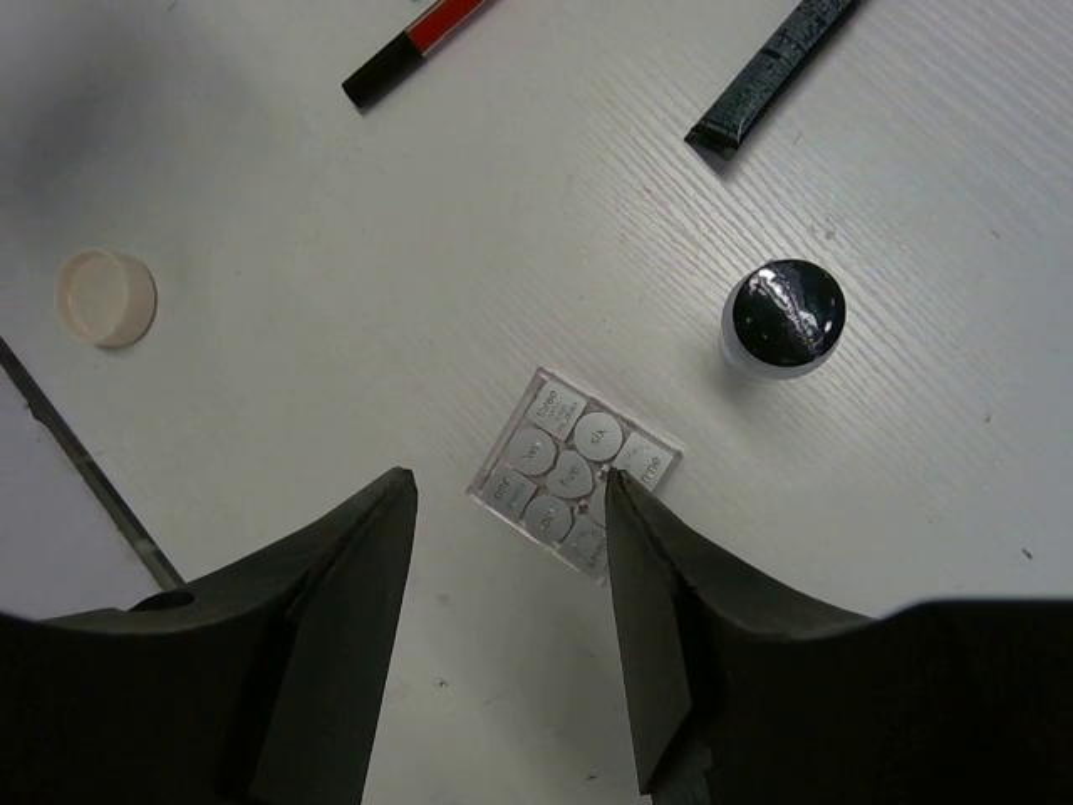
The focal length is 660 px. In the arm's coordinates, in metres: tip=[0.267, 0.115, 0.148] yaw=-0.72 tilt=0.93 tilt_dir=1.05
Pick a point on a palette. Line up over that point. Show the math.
Palette: at (542, 478)
Going straight down, the gripper lands at: (597, 459)
Offset right in the image ≈ -0.024 m
Offset up in the image ≈ -0.009 m
Image right, in the arm's axes = (cos(yaw), sin(yaw)) = (cos(-0.72), sin(-0.72)) = (0.752, -0.659)
Image up, in the arm's axes = (-sin(yaw), cos(yaw)) = (0.659, 0.752)
Move = offset right × image right + offset up × image up = -0.024 × (0.752, -0.659) + (-0.009) × (0.659, 0.752) = (-0.024, 0.009) m
New position = tip + move = (0.267, 0.115) + (-0.024, 0.009) = (0.243, 0.124) m
Distance to move = √((-0.024)² + 0.009²) = 0.026 m
Lined up already (within 0.02 m)? 0.026 ≥ 0.02, so no
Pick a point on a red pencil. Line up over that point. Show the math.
Red pencil: at (389, 67)
Going straight down, the gripper lands at: (597, 459)
Offset right in the image ≈ -0.096 m
Offset up in the image ≈ 0.175 m
Image right, in the arm's axes = (cos(yaw), sin(yaw)) = (cos(-0.72), sin(-0.72)) = (0.752, -0.659)
Image up, in the arm's axes = (-sin(yaw), cos(yaw)) = (0.659, 0.752)
Move = offset right × image right + offset up × image up = -0.096 × (0.752, -0.659) + 0.175 × (0.659, 0.752) = (0.043, 0.195) m
New position = tip + move = (0.267, 0.115) + (0.043, 0.195) = (0.310, 0.310) m
Distance to move = √(0.043² + 0.195²) = 0.200 m
Lined up already (within 0.02 m)? 0.200 ≥ 0.02, so no
